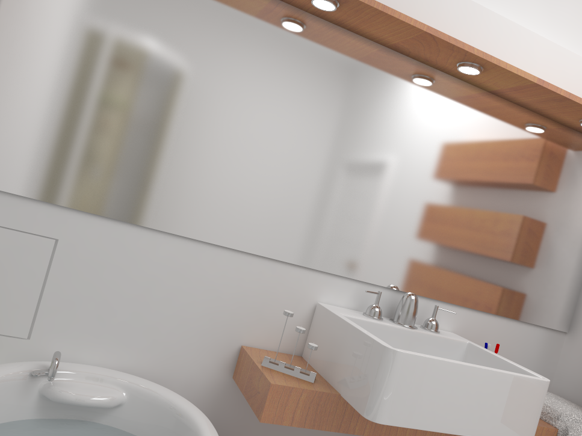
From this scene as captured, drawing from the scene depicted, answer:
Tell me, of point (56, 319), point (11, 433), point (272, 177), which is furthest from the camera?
point (272, 177)

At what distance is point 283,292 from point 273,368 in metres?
0.31

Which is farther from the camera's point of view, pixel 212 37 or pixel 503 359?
pixel 503 359

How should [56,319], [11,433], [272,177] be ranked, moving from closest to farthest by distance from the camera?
[11,433]
[56,319]
[272,177]

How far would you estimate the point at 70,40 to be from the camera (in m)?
1.65

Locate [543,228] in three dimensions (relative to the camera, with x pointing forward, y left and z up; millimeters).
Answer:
(2365, -1119, -45)

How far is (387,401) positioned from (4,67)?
1502 millimetres

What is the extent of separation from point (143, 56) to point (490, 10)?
129 centimetres

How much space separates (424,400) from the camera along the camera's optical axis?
5.18ft

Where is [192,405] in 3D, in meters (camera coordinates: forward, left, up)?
(1.66, 0.31, -0.58)

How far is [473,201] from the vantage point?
222 centimetres

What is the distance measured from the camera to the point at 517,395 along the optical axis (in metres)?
1.70

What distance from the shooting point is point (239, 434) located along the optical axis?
1983mm

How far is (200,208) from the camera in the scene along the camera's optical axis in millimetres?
1840

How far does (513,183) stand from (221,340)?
1.39 m

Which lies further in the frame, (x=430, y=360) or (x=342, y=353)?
(x=342, y=353)

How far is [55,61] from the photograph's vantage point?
1.64 metres

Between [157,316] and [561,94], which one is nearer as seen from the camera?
[157,316]

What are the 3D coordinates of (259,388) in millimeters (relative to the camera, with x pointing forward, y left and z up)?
(1691, 101, -538)

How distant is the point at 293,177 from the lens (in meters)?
1.94

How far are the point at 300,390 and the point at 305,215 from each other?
2.08 feet

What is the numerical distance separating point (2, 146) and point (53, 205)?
229mm

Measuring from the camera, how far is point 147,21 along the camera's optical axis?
1.72m
